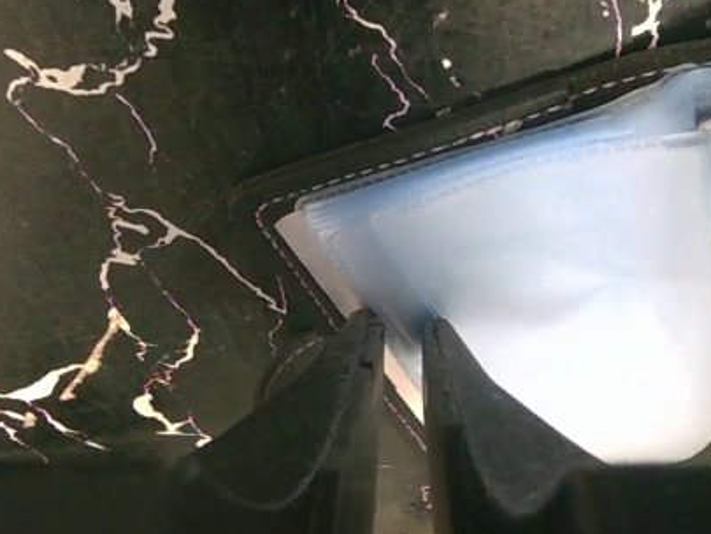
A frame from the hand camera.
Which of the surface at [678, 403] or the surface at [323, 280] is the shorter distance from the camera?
surface at [323, 280]
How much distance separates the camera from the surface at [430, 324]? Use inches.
5.5
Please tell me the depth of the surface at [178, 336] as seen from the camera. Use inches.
6.2
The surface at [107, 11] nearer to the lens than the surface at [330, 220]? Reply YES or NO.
YES.
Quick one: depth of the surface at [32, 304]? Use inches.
5.9
